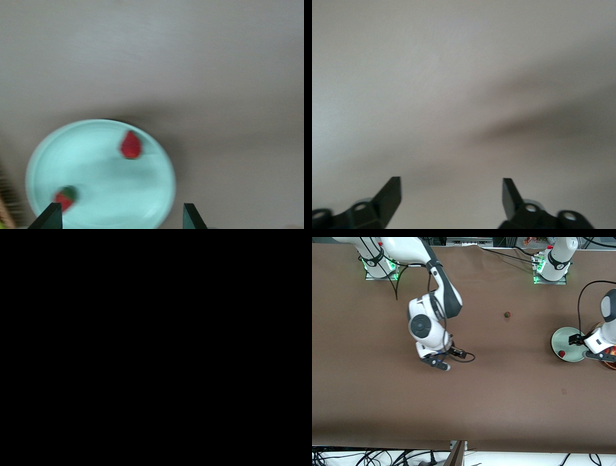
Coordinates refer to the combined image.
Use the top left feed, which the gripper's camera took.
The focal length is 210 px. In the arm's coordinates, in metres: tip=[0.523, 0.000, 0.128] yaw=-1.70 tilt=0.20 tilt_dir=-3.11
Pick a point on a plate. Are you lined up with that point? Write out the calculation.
Plate: pixel (97, 222)
Spot straight below the gripper: (125, 153)
Error right in the image ≈ -0.048 m
Error up in the image ≈ -0.120 m
Image right, in the arm's axes = (cos(yaw), sin(yaw)) = (cos(-1.70), sin(-1.70)) = (-0.129, -0.992)
Image up, in the arm's axes = (-sin(yaw), cos(yaw)) = (0.992, -0.129)
Move = error right × image right + error up × image up = -0.048 × (-0.129, -0.992) + (-0.120) × (0.992, -0.129) = (-0.113, 0.063) m
Goal = tip + move = (0.523, 0.000) + (-0.113, 0.063) = (0.410, 0.063) m
Distance to move = √((-0.113)² + 0.063²) = 0.129 m
Lined up (within 0.02 m)? 0.129 ≥ 0.02, so no
